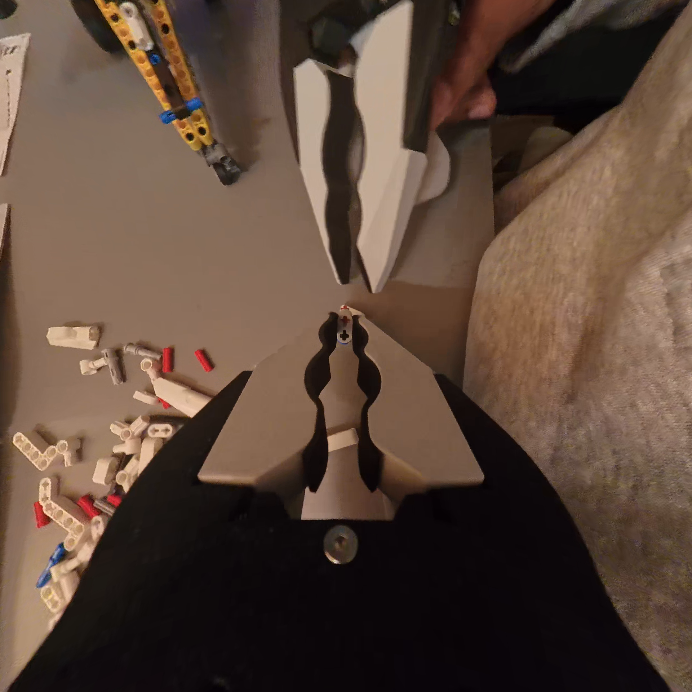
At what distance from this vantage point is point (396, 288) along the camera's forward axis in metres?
0.179

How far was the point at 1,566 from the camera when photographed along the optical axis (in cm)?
17.3

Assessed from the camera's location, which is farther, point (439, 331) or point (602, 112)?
point (602, 112)

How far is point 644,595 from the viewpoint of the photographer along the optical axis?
0.254 feet

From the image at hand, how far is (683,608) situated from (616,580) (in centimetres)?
1.5

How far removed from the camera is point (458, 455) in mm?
70

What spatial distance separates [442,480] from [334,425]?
0.357 ft

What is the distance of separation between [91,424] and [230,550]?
0.196 m

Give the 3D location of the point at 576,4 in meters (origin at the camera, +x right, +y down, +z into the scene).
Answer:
(0.100, -0.148, 0.126)

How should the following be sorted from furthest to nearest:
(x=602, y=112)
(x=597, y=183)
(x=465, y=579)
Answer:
(x=602, y=112) → (x=597, y=183) → (x=465, y=579)

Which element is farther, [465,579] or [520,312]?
[520,312]

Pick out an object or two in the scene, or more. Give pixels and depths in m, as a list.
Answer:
- printed paper sheet [9,101]: 0.242 m

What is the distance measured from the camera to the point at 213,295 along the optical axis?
191 millimetres

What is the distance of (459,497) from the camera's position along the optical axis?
6.1cm

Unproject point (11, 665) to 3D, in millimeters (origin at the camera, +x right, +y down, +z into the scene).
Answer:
(-186, 178, 162)

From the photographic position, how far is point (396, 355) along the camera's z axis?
103 mm

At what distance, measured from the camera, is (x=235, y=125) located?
21.3cm

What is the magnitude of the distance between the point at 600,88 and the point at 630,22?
0.332 feet
